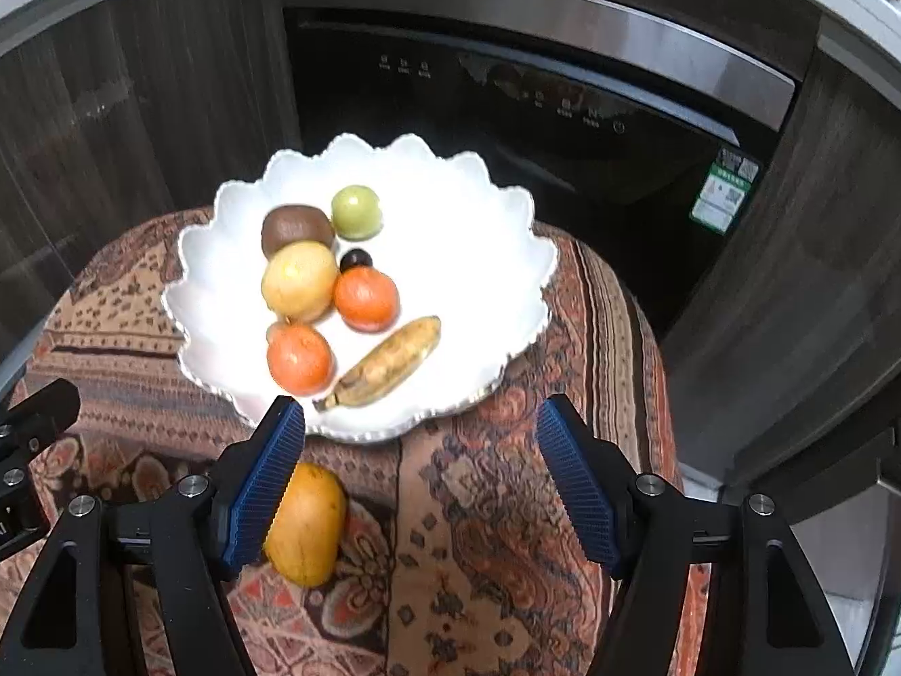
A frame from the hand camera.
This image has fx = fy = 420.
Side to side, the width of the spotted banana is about 2.9 centimeters.
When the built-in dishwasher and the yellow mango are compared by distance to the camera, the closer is the yellow mango.
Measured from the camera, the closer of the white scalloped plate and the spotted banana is the spotted banana.
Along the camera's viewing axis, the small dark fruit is 32.8 centimeters out.
